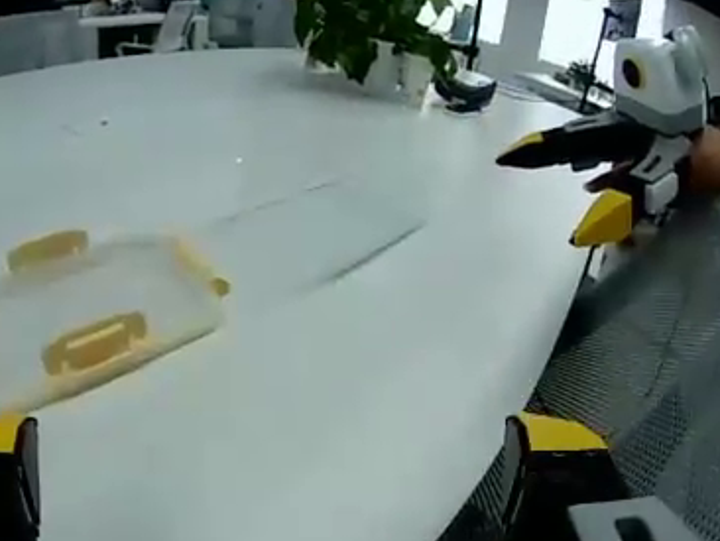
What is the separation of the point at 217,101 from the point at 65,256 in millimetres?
500

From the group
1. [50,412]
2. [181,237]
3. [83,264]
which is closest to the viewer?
[50,412]

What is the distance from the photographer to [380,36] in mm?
771

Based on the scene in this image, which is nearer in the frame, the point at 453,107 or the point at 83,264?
the point at 83,264

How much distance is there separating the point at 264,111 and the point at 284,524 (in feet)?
2.010

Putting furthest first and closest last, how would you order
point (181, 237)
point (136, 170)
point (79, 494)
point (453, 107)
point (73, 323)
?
point (453, 107) > point (136, 170) > point (181, 237) > point (73, 323) > point (79, 494)

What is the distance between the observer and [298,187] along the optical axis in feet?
1.383

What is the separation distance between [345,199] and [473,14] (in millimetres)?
2500

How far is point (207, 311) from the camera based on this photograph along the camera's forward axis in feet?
0.824

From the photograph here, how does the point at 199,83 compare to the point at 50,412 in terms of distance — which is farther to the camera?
the point at 199,83

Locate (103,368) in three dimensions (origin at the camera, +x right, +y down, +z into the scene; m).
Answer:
(-0.133, 0.056, 0.187)

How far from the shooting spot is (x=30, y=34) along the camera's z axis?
87.9cm

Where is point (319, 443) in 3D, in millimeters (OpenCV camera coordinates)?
(-18, 88, 199)

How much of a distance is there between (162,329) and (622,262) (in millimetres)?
384

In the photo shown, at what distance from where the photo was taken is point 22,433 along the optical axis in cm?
7.2

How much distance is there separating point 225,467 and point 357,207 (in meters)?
0.291

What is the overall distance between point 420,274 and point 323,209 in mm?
117

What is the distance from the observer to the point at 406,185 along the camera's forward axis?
1.590 ft

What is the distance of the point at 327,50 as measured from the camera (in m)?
0.829

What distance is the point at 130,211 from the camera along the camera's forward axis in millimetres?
321

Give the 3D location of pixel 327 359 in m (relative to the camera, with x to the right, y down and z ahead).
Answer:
(-0.019, 0.053, 0.247)

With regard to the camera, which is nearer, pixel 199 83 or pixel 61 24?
pixel 199 83

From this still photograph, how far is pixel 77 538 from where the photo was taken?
12.0cm
